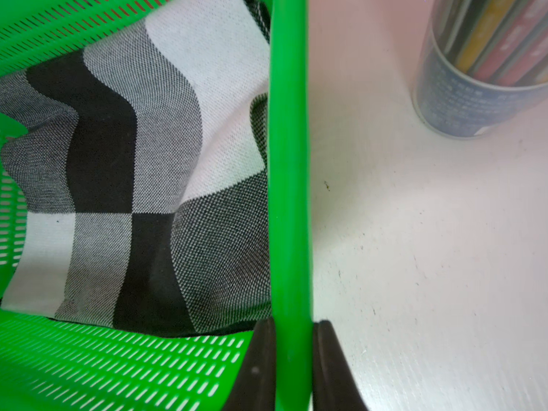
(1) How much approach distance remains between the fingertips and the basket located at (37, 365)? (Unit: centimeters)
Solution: 4.1 cm or so.
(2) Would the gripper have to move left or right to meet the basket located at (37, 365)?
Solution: Left, I think.
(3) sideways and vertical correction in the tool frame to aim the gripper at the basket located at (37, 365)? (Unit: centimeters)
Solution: Move the gripper 18.8 cm left and 9.1 cm down.
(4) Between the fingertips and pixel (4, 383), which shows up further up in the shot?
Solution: In the shot, the fingertips appear further up.
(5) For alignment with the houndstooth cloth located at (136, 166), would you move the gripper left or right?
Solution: My answer: left.
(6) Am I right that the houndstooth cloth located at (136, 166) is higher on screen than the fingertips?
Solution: Yes.
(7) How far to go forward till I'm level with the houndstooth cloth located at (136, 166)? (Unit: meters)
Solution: About 0.137 m.
